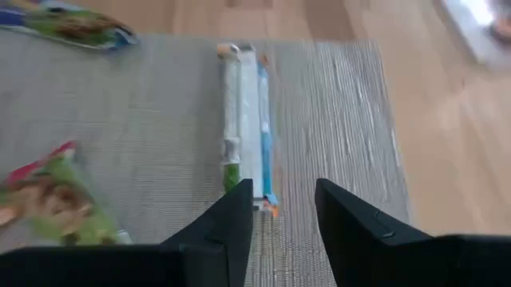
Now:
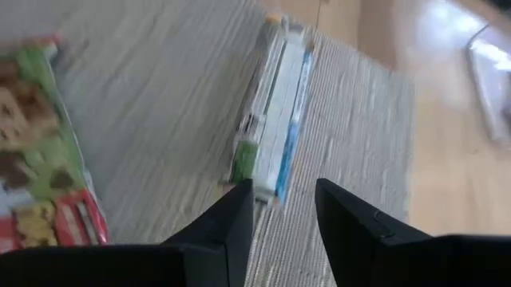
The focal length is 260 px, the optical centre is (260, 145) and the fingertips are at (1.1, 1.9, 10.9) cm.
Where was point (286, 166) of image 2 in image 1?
[269, 174]
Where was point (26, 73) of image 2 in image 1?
[57, 179]
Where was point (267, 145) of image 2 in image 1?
[246, 161]
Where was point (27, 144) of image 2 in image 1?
[77, 227]
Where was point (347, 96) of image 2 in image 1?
[312, 86]
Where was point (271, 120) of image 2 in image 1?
[245, 138]
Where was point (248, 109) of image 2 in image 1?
[223, 137]
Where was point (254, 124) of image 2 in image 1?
[232, 147]
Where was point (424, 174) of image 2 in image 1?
[409, 121]
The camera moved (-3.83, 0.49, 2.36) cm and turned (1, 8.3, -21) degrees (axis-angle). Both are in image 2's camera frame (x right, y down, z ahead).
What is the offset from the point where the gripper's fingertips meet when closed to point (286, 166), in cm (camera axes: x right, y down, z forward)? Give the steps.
Same point in image 1: (269, 174)
Lens distortion: small
With the camera's turn undone = (269, 174) rotated by (-1, -8.3, 21) degrees = (220, 173)
Shift in x = 220 - 286 = -66 px
Pixels from centre = 220 - 260 = -40 px
Depth = (focal length * move right - pixels from centre * move ahead) / shift = (260 * (-3.83) - (-40) * 2.36) / (-66) = (-995.8 - (-94.4)) / (-66) = -901.4 / (-66) = 13.7 cm
Right of the camera = (x - centre x) * depth / focal length = (286 - 260) * 13.7 / 260 = 1.4 cm
Down from the camera = (y - centre y) * depth / focal length = (166 - 145) * 13.7 / 260 = 1.1 cm
From the fingertips = (right, down, depth) - fingertips = (1.4, 1.1, 13.7) - (1.1, 1.9, 10.9) = (0.3, -0.8, 2.8) cm
Is that point where the fingertips would close? no
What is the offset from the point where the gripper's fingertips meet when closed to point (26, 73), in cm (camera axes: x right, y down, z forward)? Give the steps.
Same point in image 1: (57, 179)
Lens distortion: small, but the shift is too small to rely on once the turn is undone
Depth ~ 10.6 cm
Right of the camera ~ -9.7 cm
Down from the camera ~ -3.0 cm
From the fingertips = (right, down, depth) - fingertips = (-9.7, -3.0, 10.6) - (1.1, 1.9, 10.9) = (-10.8, -4.9, -0.3) cm
Is that point where the fingertips would close? no
